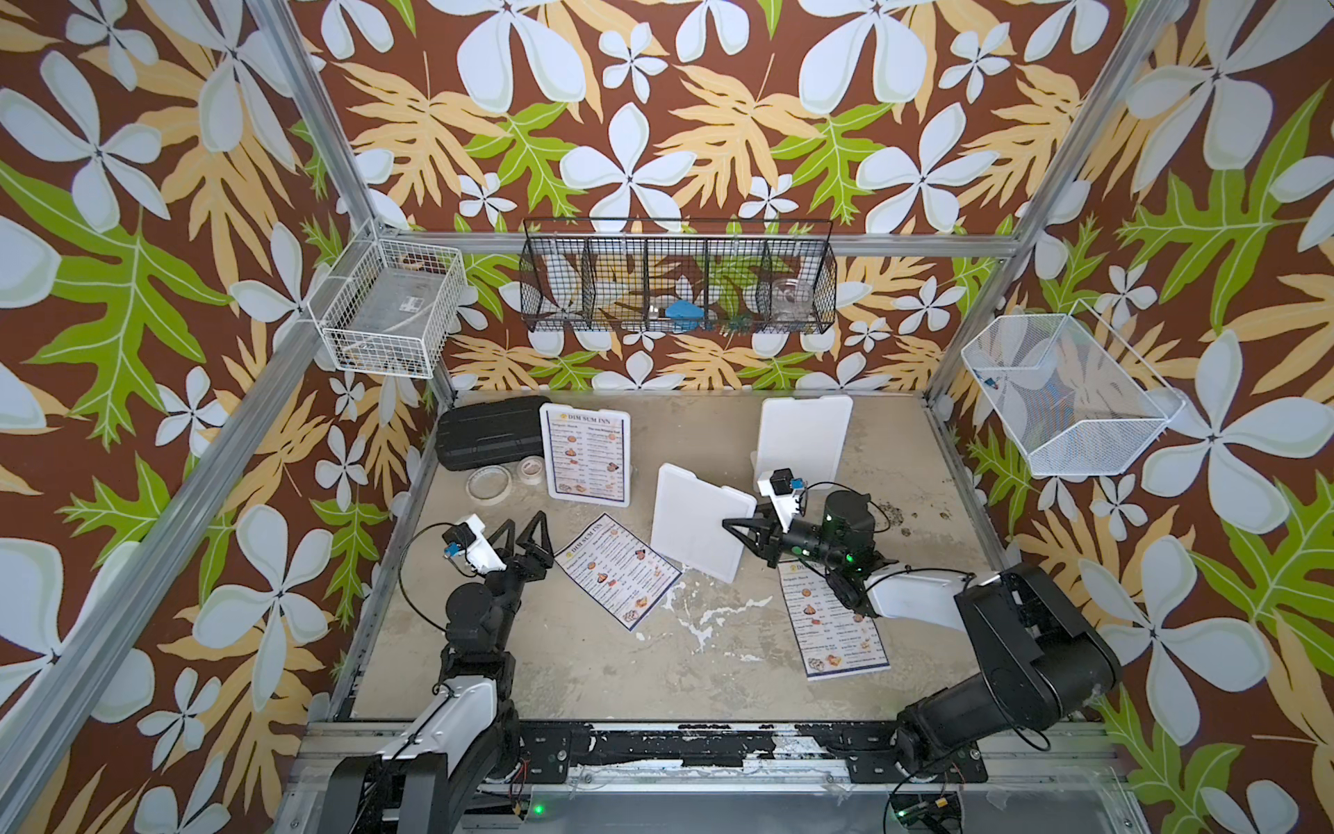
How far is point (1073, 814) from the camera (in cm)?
72.4
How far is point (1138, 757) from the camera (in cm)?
72.1
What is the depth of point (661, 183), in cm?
88.0
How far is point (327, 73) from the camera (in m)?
0.755
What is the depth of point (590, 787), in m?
0.733
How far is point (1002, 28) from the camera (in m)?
0.715
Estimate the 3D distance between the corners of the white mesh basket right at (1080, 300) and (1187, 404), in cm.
24.8
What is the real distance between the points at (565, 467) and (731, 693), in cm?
49.5
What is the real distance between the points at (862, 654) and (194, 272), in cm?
106.6
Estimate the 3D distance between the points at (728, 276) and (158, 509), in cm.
89.8
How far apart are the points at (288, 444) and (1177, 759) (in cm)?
128.3
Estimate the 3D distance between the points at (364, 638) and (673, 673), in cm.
56.0
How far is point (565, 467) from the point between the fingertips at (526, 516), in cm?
18.5
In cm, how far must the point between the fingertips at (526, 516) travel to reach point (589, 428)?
20.1
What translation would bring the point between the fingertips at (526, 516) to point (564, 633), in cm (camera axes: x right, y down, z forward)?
5.0, 21.0, 5.8
